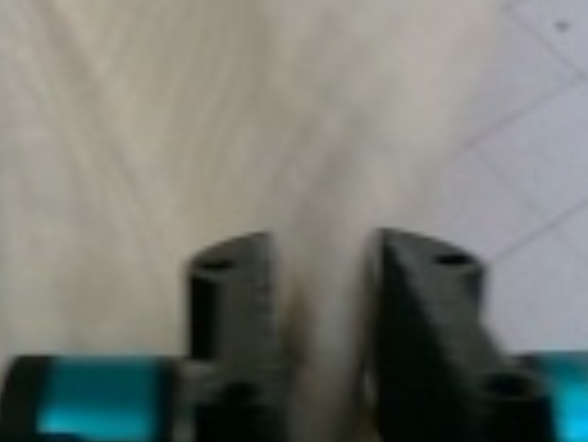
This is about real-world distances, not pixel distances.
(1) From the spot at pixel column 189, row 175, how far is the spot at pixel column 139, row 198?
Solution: 9 mm
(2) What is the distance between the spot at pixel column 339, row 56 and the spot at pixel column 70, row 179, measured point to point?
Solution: 43 mm
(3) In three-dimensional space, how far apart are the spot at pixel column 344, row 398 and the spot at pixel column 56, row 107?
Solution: 72 mm
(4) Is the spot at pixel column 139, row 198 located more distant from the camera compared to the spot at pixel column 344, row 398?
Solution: Yes
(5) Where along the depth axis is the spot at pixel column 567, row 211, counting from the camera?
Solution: 156 mm
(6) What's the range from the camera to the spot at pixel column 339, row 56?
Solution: 143 mm
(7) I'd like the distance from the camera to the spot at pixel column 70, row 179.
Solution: 145 mm
